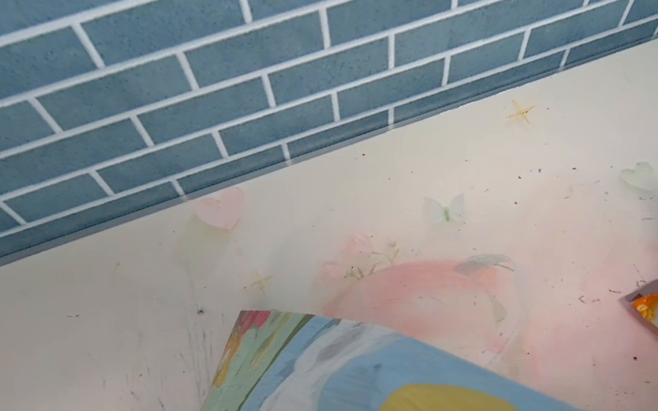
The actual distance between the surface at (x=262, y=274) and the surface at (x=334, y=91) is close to 7.6 inches.
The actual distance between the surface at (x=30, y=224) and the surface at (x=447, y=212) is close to 17.0 inches.
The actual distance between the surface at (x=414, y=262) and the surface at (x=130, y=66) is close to 11.3 inches.
